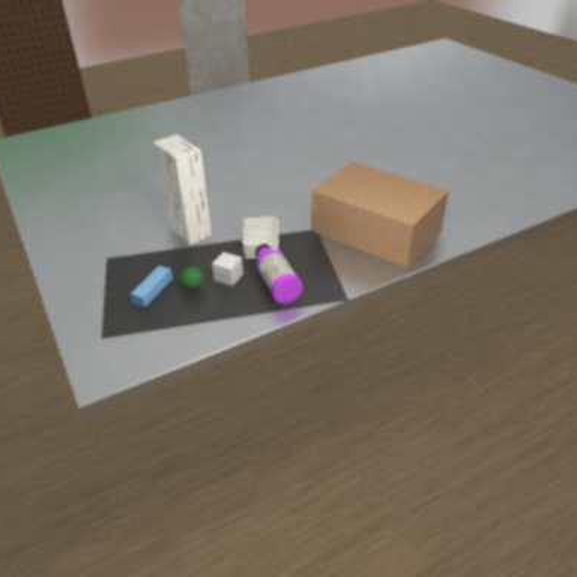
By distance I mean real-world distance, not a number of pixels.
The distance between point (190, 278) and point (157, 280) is 6 cm.
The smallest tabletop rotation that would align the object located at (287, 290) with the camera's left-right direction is 68 deg.
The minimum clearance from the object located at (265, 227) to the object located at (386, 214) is 6 cm.
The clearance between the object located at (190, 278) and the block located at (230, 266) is 2 cm.
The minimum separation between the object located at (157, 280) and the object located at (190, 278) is 3 cm.
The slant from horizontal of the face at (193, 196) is 90 deg.
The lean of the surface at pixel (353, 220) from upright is 0 deg.
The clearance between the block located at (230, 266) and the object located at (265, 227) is 4 cm.
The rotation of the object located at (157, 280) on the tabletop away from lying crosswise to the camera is 66 deg.
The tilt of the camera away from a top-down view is 50 deg.
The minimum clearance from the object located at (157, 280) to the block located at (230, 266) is 8 cm.
